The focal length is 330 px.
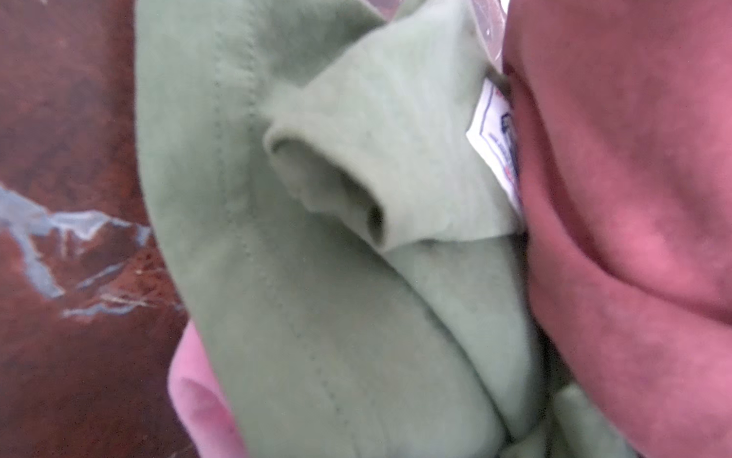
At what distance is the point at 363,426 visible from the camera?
68 mm

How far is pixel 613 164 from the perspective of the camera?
8.2cm

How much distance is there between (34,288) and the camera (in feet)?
0.190

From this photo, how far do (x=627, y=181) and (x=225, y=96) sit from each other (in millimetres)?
91

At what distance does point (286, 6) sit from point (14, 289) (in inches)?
3.41

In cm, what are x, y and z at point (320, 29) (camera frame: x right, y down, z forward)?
(-1.4, -5.4, 9.5)

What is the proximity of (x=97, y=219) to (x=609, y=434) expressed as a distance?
0.126 m

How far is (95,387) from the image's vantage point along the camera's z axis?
0.214 ft

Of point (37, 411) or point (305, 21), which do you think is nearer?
point (37, 411)

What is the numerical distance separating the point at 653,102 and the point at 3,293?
0.430 feet

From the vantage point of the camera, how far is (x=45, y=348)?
59 mm

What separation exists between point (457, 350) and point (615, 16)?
7.6 centimetres

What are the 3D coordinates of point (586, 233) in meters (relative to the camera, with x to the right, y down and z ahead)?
(0.054, 0.001, 0.090)

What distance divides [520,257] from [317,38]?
8.5 cm

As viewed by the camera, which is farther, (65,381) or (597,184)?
(597,184)

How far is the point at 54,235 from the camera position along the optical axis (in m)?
0.060

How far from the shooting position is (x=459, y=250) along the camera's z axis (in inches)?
3.62

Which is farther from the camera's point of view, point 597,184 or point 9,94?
point 597,184

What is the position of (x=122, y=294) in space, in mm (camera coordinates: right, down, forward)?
(-57, 14, 69)

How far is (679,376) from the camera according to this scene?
0.232ft

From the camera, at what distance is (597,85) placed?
0.083m
